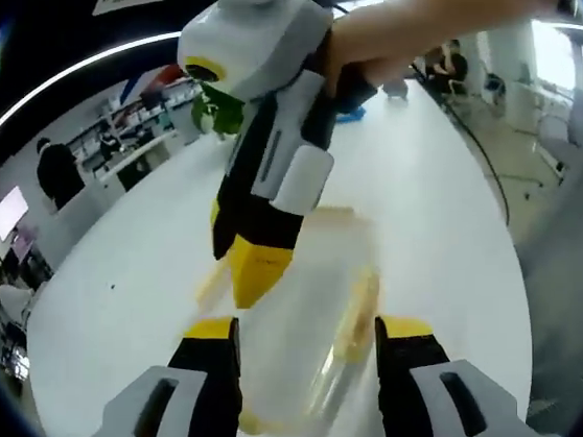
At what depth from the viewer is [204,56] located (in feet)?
0.26

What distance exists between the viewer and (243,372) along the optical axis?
0.527 feet

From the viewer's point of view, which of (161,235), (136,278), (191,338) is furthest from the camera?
(161,235)

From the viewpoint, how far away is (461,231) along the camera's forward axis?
0.21 meters

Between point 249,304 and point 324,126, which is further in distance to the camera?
point 249,304

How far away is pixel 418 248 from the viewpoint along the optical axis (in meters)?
0.21

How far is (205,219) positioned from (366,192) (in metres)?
0.28

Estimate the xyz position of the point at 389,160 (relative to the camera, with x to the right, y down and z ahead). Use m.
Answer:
(0.181, -0.109, 0.374)

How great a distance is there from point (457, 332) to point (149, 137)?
525.4cm

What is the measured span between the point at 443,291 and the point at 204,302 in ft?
0.85

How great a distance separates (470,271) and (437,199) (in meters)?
0.13

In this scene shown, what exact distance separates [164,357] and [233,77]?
0.27 m

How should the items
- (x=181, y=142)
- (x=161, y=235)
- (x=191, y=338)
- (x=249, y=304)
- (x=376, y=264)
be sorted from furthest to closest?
(x=181, y=142) > (x=161, y=235) > (x=376, y=264) > (x=249, y=304) > (x=191, y=338)

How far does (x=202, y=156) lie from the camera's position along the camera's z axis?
754 mm

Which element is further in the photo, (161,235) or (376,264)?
(161,235)

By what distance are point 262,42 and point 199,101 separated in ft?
1.86

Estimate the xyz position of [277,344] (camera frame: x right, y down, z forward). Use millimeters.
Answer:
(-14, 115, 178)

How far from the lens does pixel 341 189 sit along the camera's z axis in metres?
0.34

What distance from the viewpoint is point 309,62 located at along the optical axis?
89 millimetres

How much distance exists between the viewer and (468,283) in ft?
0.52

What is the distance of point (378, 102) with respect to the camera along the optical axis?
0.75 metres

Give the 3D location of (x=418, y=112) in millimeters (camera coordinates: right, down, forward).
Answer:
(408, -348, 571)
